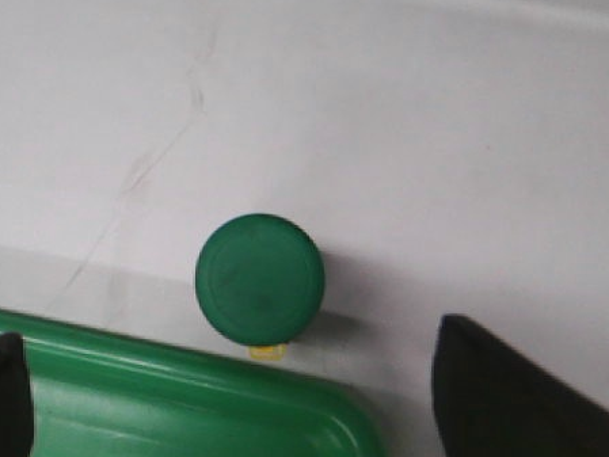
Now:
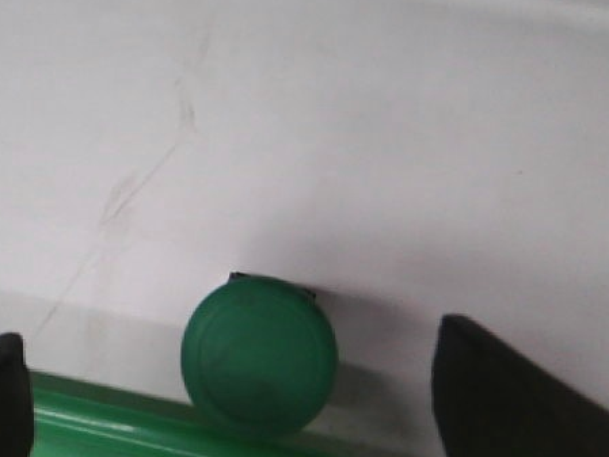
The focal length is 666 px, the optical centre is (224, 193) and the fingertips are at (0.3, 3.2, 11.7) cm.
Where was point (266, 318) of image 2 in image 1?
[266, 245]
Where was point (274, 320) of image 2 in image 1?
[272, 247]
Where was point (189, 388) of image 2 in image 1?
[201, 305]
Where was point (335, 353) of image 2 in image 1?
[323, 278]
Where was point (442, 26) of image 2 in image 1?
[420, 24]
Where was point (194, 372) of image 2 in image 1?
[206, 290]
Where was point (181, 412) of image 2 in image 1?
[192, 353]
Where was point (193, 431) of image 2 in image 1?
[203, 366]
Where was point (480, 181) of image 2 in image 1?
[453, 155]
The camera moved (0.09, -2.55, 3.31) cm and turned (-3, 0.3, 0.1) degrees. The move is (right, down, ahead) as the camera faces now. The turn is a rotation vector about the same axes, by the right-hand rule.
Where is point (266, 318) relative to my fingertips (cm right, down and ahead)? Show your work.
Same point in image 1: (266, 245)
Lens distortion: small
With the camera's turn undone = (266, 245) rotated by (3, -0.3, -0.1) degrees = (262, 210)
Disparity in y = 210 - 318 = -108 px
Pixels from centre = 210 - 193 = 17 px
Depth = (focal length * move down - pixels from centre * move ahead) / disparity = (666 * (-2.55) - 17 * 3.31) / (-108) = (-1698.3 - 56.27) / (-108) = -1754.57 / (-108) = 16.2 cm
Right of the camera = (x - centre x) * depth / focal length = (266 - 224) * 16.2 / 666 = 1.0 cm
Down from the camera = (y - centre y) * depth / focal length = (318 - 193) * 16.2 / 666 = 3.0 cm
Offset = (right, down, depth) - fingertips = (1.0, 3.0, 16.2) - (0.3, 3.2, 11.7) = (0.7, -0.2, 4.5) cm
Between the fingers? no
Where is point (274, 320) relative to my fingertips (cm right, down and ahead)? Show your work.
Same point in image 1: (272, 247)
Lens distortion: small
With the camera's turn undone = (272, 247) rotated by (3, -0.3, -0.1) degrees = (268, 212)
Disparity in y = 212 - 320 = -108 px
Pixels from centre = 212 - 193 = 19 px
Depth = (focal length * move down - pixels from centre * move ahead) / disparity = (666 * (-2.55) - 19 * 3.31) / (-108) = (-1698.3 - 62.89) / (-108) = -1761.19 / (-108) = 16.3 cm
Right of the camera = (x - centre x) * depth / focal length = (274 - 224) * 16.3 / 666 = 1.2 cm
Down from the camera = (y - centre y) * depth / focal length = (320 - 193) * 16.3 / 666 = 3.1 cm
Offset = (right, down, depth) - fingertips = (1.2, 3.1, 16.3) - (0.3, 3.2, 11.7) = (0.9, -0.1, 4.6) cm
Between the fingers? no
